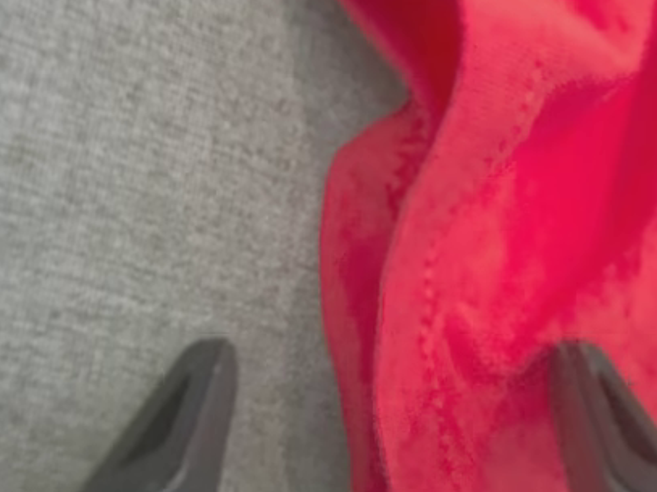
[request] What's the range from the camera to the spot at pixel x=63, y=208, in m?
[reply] About 0.098 m.
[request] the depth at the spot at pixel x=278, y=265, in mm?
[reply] The depth is 108 mm.
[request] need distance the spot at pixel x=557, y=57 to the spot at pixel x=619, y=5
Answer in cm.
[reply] Somewhere around 2.0 cm.
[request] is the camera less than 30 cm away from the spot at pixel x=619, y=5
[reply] yep
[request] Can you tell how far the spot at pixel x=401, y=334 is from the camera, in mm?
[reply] 103 mm.
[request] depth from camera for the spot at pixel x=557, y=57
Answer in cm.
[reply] Around 10.3 cm.
